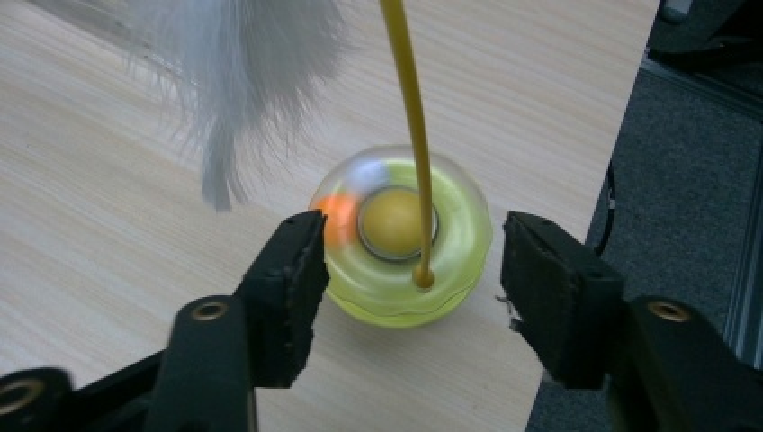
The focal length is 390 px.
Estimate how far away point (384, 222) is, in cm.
17.2
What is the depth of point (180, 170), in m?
0.241
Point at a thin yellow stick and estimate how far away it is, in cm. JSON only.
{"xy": [421, 270], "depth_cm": 16.3}
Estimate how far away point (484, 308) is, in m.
0.221
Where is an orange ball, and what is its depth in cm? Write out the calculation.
Position in the image: (337, 204)
Edge pixels: (333, 195), (347, 242)
Span in pixels = sqrt((347 - 333)^2 + (242 - 195)^2) = 49 px
Actual span: about 2.3 cm
Depth = focal length * actual span / span in pixels = 390 * 2.3 / 49 = 18.3 cm
